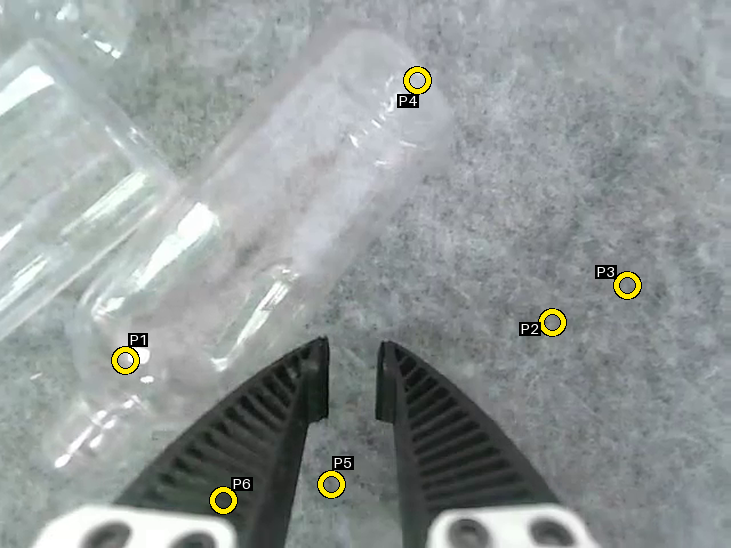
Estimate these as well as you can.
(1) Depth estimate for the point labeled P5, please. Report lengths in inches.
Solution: 5.5
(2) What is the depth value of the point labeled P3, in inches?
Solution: 5.7
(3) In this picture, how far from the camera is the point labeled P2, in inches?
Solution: 5.6
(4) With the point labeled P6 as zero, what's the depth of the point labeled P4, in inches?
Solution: 2.6
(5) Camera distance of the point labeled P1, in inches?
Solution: 5.5
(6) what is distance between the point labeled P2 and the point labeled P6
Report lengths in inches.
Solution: 3.9
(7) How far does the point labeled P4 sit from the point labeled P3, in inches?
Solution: 3.2
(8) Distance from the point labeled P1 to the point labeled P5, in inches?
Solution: 2.6
